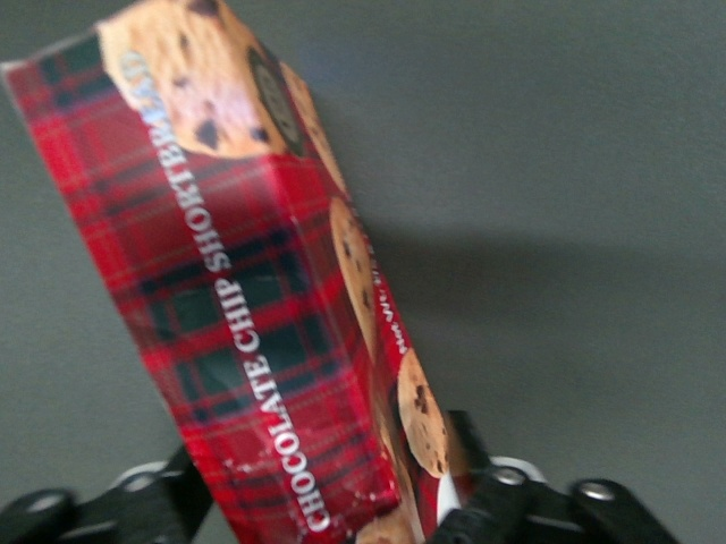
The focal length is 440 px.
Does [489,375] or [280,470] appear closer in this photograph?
[280,470]

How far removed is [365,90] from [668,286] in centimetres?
14.5

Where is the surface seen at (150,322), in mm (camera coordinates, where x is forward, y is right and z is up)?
(92, -45, -9)

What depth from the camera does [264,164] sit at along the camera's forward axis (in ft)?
0.286

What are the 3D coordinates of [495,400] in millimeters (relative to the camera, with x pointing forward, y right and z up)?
(185, 54, -52)

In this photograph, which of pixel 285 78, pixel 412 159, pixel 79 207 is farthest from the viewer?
pixel 412 159

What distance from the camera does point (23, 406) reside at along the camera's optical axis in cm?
18.1

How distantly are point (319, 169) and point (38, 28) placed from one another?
0.126 m

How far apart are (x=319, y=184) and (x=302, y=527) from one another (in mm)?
85

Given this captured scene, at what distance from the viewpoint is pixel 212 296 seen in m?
0.091

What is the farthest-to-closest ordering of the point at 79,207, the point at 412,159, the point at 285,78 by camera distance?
the point at 412,159
the point at 285,78
the point at 79,207

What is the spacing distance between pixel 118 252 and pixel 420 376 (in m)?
0.111

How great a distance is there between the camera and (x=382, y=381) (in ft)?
0.390

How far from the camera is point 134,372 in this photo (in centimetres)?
18.0

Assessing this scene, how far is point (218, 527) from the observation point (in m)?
0.193

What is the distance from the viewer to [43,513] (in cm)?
9.5

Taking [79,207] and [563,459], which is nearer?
[79,207]

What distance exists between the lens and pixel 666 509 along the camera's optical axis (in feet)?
0.637

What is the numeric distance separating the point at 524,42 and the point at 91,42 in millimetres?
145

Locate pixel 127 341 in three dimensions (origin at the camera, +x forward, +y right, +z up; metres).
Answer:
(0.179, -0.097, -0.026)

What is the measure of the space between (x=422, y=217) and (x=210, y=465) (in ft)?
0.377

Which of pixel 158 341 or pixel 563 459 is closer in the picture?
pixel 158 341

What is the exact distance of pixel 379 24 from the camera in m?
0.162
